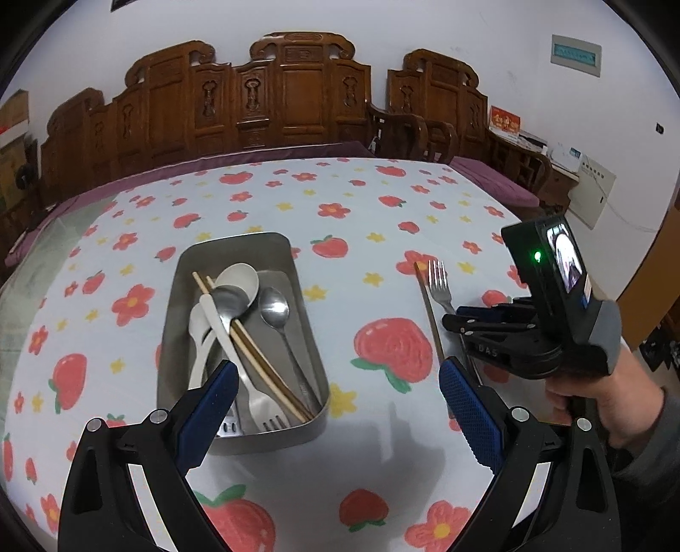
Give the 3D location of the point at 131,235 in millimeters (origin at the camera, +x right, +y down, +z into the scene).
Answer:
(-382, -99, 362)

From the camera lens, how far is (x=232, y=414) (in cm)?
18.3

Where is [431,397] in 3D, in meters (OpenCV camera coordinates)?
(0.082, 0.098, 0.210)

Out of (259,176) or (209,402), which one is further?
(259,176)

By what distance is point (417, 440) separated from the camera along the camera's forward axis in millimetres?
182

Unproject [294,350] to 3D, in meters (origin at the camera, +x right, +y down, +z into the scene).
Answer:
(-0.042, 0.058, 0.235)

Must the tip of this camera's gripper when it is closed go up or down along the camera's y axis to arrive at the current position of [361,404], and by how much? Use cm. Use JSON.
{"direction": "down", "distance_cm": 6.3}

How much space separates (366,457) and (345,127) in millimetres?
1361

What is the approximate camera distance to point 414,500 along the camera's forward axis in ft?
0.472

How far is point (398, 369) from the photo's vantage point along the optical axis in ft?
0.755

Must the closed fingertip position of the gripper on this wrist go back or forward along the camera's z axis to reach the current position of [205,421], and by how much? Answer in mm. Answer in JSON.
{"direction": "back", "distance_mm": 56}

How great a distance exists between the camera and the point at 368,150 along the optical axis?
1.112 m

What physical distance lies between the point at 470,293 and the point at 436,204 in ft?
0.840

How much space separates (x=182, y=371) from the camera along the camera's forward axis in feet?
0.622

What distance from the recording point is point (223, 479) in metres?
0.146

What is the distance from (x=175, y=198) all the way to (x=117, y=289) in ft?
0.914

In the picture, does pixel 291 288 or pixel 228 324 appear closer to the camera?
pixel 228 324

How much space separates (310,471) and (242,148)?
51.80 inches

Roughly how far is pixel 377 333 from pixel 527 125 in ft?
6.866

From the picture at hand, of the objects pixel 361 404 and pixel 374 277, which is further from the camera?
pixel 374 277

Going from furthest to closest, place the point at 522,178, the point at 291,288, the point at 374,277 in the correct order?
the point at 522,178, the point at 374,277, the point at 291,288

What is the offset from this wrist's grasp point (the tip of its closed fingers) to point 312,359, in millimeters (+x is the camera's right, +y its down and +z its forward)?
(-24, 28, 96)

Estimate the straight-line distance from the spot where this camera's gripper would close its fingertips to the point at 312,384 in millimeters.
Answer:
99

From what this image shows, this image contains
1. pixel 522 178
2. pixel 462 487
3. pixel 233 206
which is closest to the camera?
pixel 462 487

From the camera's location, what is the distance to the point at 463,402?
0.285 ft

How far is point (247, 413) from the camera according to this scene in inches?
7.36

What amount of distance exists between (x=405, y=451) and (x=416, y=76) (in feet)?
5.291
